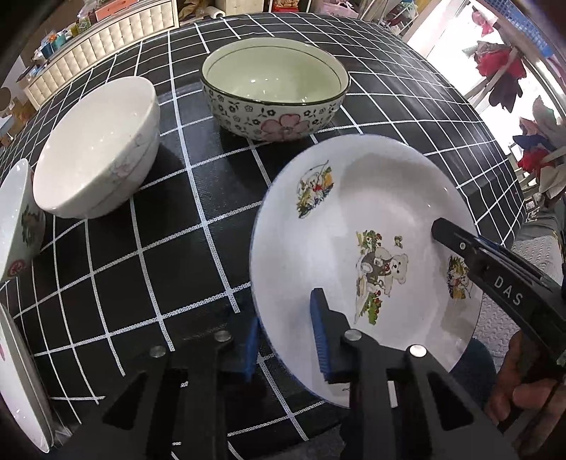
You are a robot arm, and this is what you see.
In terms of distance to the camera, between the floral bowl at column 274, row 88 and the checked tablecloth at column 141, row 276 the larger belongs to the floral bowl.
In terms of distance to the camera, between point column 166, row 325 and the bear-print plate at column 353, row 226 the larger belongs to the bear-print plate at column 353, row 226.
In terms of distance to the camera, between point column 333, row 56 and point column 461, row 150 the larger belongs to point column 461, row 150.
